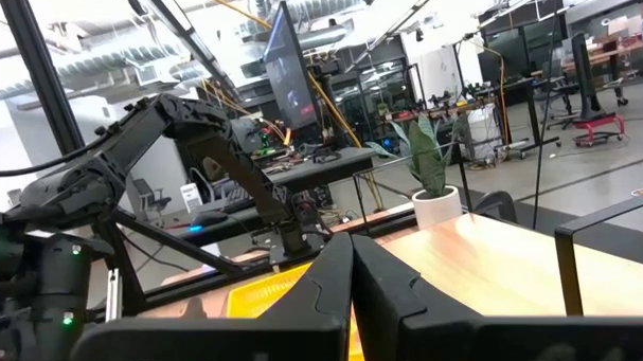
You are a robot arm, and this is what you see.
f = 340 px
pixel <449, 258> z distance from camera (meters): 0.53
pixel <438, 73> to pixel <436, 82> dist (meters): 0.11
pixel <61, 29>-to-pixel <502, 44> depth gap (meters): 0.59
